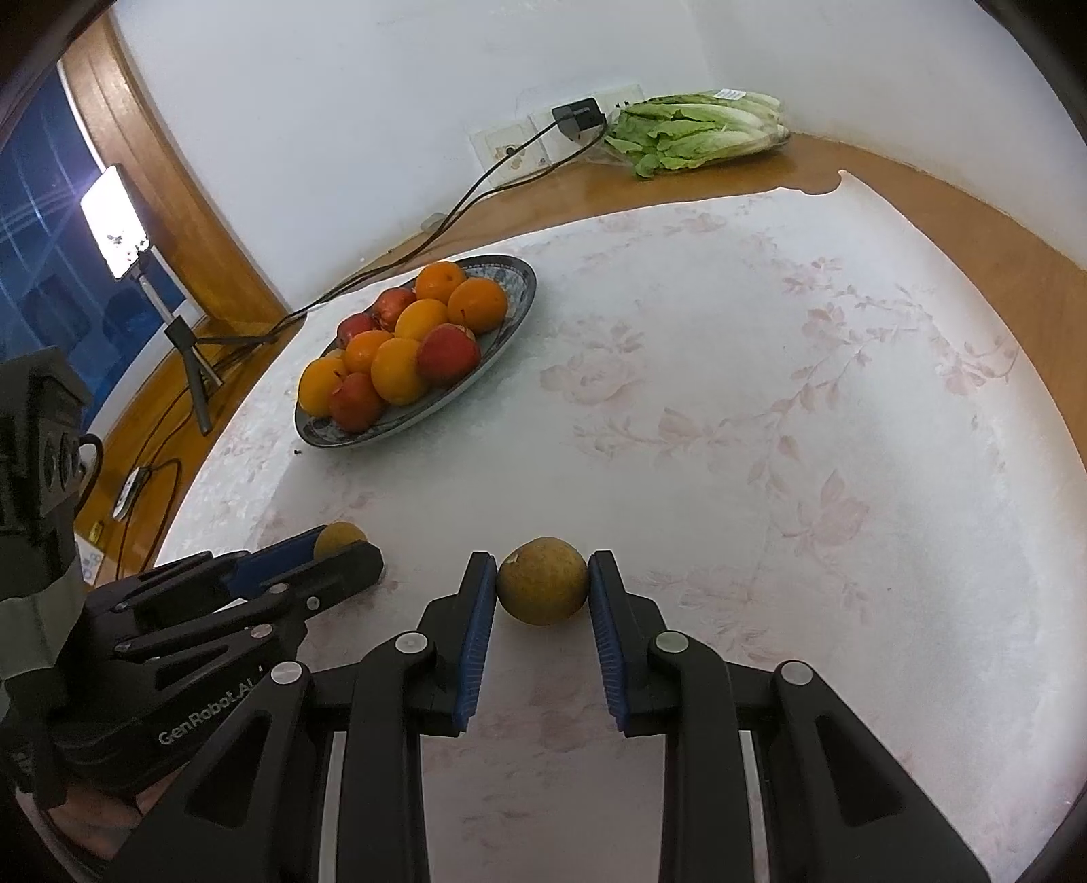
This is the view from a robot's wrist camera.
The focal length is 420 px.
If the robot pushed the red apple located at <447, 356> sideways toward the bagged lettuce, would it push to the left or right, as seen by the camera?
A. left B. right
B
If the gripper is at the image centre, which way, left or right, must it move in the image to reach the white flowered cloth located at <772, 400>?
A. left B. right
B
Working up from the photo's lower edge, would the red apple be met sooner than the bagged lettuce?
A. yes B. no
A
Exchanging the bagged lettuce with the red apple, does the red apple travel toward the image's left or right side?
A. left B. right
B
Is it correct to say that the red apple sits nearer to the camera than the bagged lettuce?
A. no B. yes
B
